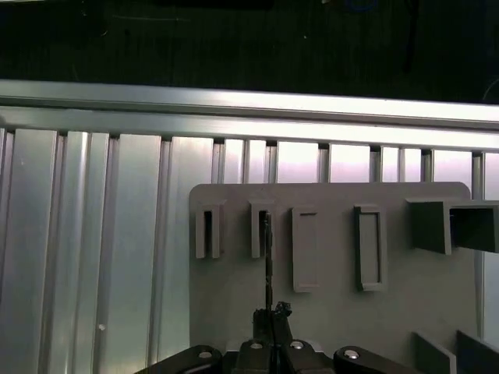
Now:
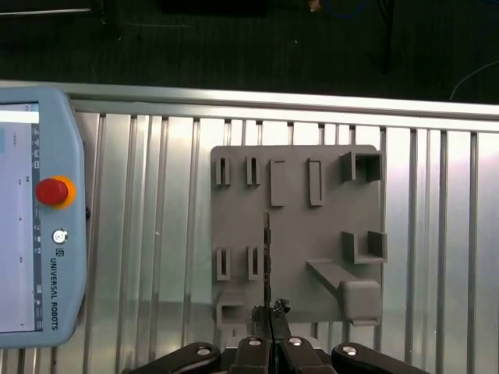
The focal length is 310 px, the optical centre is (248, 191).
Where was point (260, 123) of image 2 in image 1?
[274, 144]
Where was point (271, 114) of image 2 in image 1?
[292, 131]
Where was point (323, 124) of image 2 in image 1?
[378, 146]
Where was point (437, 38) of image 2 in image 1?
[467, 33]
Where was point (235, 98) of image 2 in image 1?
[232, 103]
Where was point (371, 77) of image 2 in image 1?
[392, 78]
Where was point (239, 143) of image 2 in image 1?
[238, 178]
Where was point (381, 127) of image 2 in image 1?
[474, 152]
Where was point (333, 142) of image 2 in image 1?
[395, 177]
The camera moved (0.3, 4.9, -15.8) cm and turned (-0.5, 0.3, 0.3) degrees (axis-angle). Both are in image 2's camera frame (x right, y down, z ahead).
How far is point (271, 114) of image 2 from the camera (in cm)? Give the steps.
In image 1: (292, 131)
Lens distortion: small
Without the rotation = (292, 131) rotated by (0.5, -0.3, -0.3) degrees = (290, 128)
Parallax in x = 290 − 271 = 19 px
Pixels from centre = 290 − 248 = 42 px
Depth = (focal length × move right − pixels from centre × move ahead) / parallax = (310 × 0.3 − 42 × (-15.8)) / 19 = (93 − (-663.6)) / 19 = 756.6 / 19 = 39.8 cm
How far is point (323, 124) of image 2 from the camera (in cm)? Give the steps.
In image 1: (378, 146)
Lens distortion: small
Without the rotation = (378, 146) rotated by (0.5, -0.3, -0.3) degrees = (376, 143)
Parallax in x = 376 − 323 = 53 px
Pixels from centre = 376 − 248 = 128 px
Depth = (focal length × move right − pixels from centre × move ahead) / parallax = (310 × 0.3 − 128 × (-15.8)) / 53 = (93 − (-2022.4)) / 53 = 2115.4 / 53 = 39.9 cm
